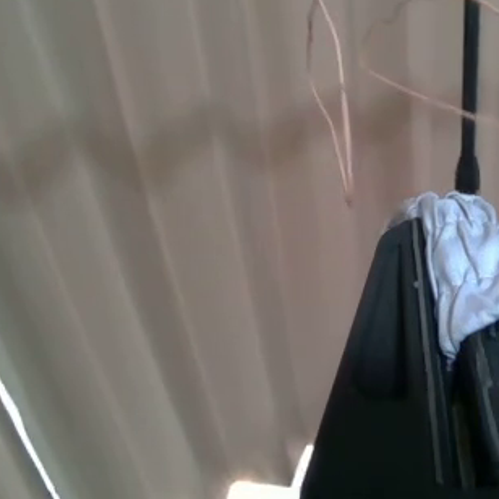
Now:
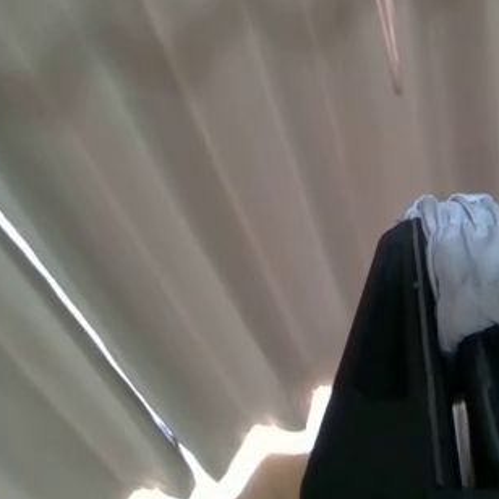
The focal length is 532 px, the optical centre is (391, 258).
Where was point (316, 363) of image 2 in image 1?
[237, 457]
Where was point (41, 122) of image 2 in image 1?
[9, 205]
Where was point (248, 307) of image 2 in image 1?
[178, 394]
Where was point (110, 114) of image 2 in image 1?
[78, 203]
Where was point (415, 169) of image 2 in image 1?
[347, 273]
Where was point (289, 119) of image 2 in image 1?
[240, 221]
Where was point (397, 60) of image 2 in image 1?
[339, 180]
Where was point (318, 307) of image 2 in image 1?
[246, 398]
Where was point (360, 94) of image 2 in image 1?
[304, 205]
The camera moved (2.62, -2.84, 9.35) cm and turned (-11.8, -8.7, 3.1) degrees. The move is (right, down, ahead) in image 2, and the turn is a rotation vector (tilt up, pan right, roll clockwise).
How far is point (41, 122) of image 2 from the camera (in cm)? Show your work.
In image 1: (9, 205)
Lens distortion: small
With the camera's turn undone = (9, 205) rotated by (11.8, 8.7, -3.1) degrees = (104, 118)
Disparity in x = 104 - 41 = 63 px
Pixels from centre = 104 - 391 = -287 px
Depth = (focal length * move right - pixels from centre * move ahead) / disparity = (532 * 2.62 - (-287) * 9.35) / 63 = (1393.84 - (-2683.45)) / 63 = 4077.29 / 63 = 64.7 cm
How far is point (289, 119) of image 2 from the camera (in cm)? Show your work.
In image 1: (240, 221)
Lens distortion: small
With the camera's turn undone = (240, 221) rotated by (11.8, 8.7, -3.1) degrees = (316, 117)
Disparity in x = 316 - 289 = 27 px
Pixels from centre = 316 - 391 = -75 px
Depth = (focal length * move right - pixels from centre * move ahead) / disparity = (532 * 2.62 - (-75) * 9.35) / 27 = (1393.84 - (-701.25)) / 27 = 2095.09 / 27 = 77.6 cm
